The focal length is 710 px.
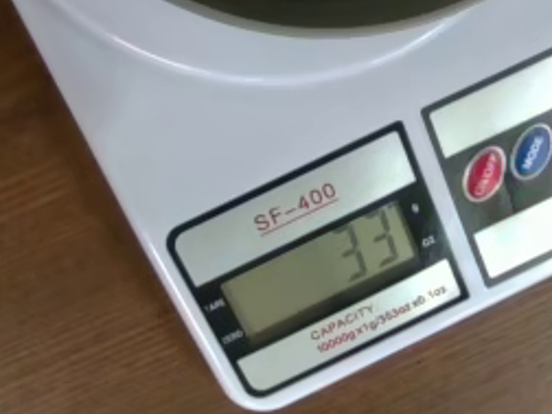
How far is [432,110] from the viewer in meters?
0.184

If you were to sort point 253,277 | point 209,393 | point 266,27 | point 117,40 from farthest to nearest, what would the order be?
point 209,393, point 253,277, point 117,40, point 266,27

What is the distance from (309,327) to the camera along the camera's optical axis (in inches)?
7.74

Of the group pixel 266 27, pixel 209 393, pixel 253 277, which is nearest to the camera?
pixel 266 27

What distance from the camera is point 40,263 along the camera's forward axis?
0.675 ft

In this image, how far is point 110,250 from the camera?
0.678ft

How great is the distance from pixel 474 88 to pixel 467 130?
0.011 metres

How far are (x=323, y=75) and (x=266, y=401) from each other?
9.2 centimetres

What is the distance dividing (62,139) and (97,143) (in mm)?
27

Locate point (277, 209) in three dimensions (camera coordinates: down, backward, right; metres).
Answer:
(0.001, -0.186, 0.001)

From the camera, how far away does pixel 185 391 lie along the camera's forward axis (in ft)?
0.706

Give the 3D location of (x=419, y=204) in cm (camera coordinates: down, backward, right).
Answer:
(-0.1, -19.1, 3.9)

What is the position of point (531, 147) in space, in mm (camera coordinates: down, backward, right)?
(-16, -190, 70)

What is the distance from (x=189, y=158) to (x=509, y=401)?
0.130 meters

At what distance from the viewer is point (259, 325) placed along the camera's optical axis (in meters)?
0.195

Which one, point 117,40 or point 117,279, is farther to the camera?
point 117,279

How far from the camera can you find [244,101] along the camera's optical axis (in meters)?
0.178

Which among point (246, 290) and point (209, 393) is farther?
point (209, 393)

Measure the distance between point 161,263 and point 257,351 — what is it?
0.037m

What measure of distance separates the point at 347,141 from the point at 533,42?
5.5cm

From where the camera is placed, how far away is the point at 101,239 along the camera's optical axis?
0.675 ft

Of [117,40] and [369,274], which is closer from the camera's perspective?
[117,40]

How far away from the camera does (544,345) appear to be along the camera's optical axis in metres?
0.222
